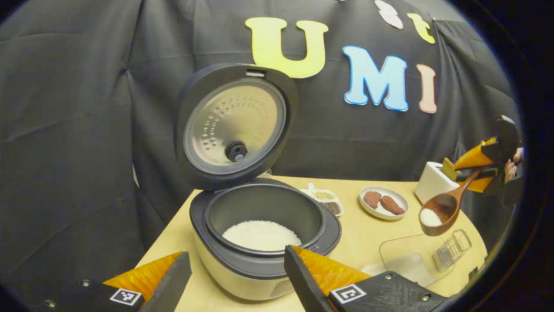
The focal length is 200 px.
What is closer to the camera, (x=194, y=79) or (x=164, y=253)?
(x=194, y=79)

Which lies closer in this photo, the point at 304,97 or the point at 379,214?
the point at 379,214

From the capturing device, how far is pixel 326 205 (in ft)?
2.026

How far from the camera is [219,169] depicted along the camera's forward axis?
36.8 centimetres

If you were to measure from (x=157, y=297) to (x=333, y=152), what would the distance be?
32.68 inches

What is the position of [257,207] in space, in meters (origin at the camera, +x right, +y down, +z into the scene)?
(-0.042, 0.136, 0.437)

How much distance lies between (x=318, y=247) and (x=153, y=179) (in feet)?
2.706

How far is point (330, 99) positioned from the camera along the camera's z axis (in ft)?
2.453

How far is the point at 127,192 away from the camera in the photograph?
2.028 feet

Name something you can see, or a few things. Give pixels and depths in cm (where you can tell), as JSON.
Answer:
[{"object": "rice cooker", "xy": [265, 263], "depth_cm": 23.0}, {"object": "wooden spoon", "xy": [440, 212]}]

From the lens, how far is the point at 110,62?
46.0 cm

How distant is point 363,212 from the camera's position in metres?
0.586

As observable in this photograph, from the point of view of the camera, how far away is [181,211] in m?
0.512

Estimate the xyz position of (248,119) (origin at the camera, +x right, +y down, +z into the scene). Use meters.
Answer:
(-0.052, -0.078, 0.350)

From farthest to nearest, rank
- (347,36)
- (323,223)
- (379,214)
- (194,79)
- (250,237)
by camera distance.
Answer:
(347,36)
(379,214)
(250,237)
(323,223)
(194,79)

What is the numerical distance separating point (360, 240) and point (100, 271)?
95.4 cm

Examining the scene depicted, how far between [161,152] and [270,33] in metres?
0.745

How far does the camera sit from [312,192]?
2.248 ft
